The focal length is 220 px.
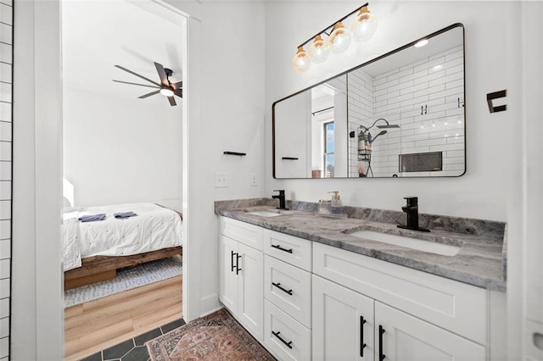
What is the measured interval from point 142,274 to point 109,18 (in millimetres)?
2828

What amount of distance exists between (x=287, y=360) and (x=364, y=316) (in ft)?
2.11

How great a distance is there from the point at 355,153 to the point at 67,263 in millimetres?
2856

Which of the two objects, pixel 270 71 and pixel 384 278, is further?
pixel 270 71

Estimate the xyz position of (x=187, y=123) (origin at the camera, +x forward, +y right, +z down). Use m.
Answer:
(1.74, -0.66, -0.46)

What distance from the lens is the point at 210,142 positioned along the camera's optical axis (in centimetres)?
188

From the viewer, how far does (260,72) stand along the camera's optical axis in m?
2.25

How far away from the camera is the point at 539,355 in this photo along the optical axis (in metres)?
0.43

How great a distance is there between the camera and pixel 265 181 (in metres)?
2.27

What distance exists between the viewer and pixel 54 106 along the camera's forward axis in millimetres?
1189

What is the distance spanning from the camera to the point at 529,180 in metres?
0.45

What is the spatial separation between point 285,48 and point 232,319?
7.95 ft

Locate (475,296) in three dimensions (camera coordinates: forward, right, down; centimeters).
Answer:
(62, 57, 33)

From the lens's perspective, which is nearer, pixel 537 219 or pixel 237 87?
pixel 537 219

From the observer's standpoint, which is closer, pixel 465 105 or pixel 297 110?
pixel 465 105

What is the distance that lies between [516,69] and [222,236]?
1.81 m

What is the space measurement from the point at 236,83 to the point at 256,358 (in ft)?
7.08

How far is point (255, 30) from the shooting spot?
221 centimetres

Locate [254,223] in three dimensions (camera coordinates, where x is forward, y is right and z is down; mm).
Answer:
(1445, -109, 283)

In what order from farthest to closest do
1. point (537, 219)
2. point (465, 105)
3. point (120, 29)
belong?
point (120, 29) > point (465, 105) > point (537, 219)

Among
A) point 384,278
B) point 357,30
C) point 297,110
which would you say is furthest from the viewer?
point 297,110

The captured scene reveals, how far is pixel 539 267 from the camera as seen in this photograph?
43 centimetres

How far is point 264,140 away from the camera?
7.41 feet
